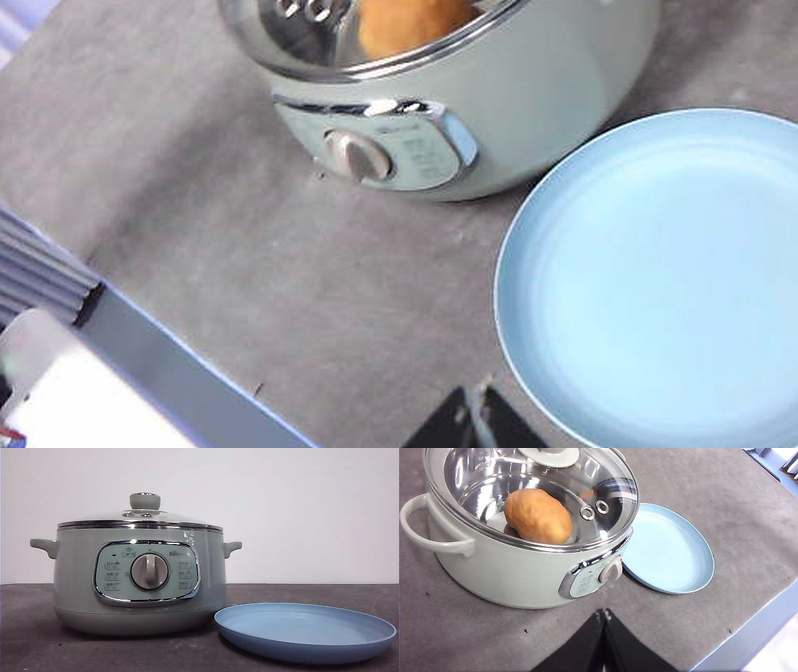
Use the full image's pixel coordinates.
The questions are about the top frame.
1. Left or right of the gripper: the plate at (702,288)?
Going by the photo, right.
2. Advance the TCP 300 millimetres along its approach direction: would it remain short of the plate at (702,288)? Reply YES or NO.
NO
